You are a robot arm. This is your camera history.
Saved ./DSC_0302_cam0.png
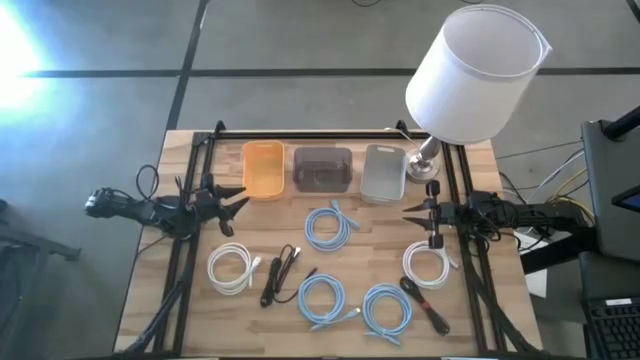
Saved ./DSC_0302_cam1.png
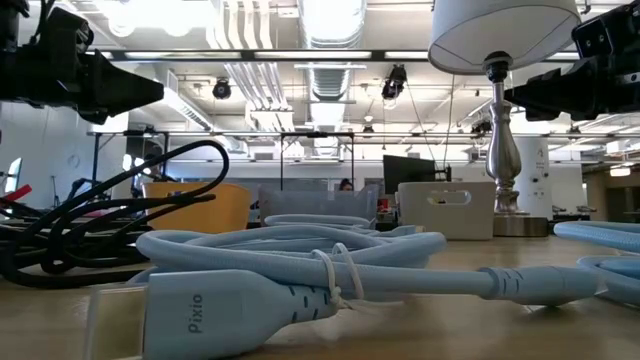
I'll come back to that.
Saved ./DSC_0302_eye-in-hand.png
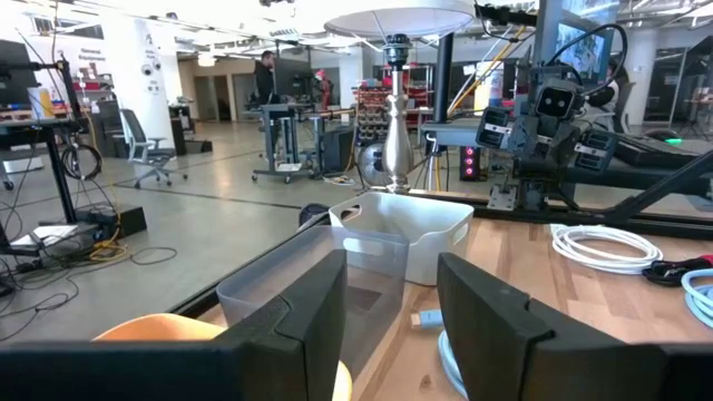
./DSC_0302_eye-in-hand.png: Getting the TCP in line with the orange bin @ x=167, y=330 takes 165 mm to the left and 138 mm down.
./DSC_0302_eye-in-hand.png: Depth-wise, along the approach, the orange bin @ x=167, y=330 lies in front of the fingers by 139 mm.
